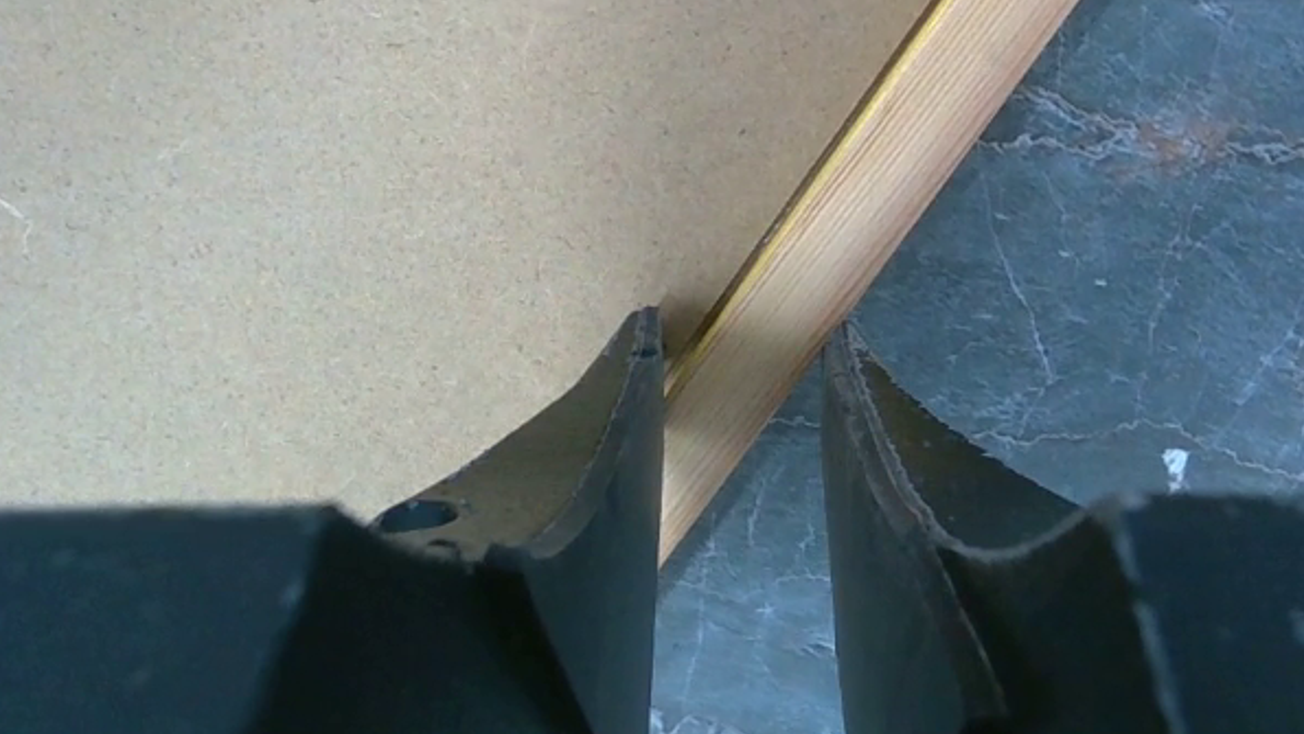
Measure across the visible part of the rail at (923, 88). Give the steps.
Real size ≈ 1.7 cm
Edge pixels: (890, 64), (980, 130)
Size in the image = √((980 − 890)² + (130 − 64)²) = 112 px
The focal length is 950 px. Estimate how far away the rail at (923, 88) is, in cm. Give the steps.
Distance = focal length × real size / size in the image = 950 × 1.7 / 112 = 14.4 cm
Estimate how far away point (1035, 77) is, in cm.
15.3
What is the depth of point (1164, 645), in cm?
3.1
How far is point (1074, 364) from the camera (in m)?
0.162
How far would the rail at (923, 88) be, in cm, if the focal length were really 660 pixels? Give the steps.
Distance = focal length × real size / size in the image = 660 × 1.7 / 112 = 10.0 cm
